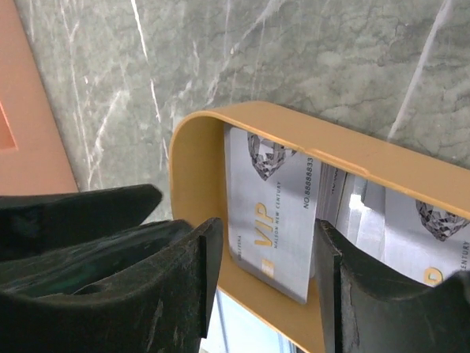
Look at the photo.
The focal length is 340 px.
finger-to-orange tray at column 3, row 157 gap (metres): 0.34
